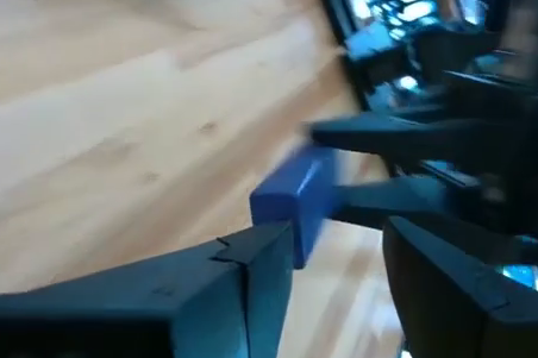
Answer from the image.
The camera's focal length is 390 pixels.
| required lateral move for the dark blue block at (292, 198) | Left |
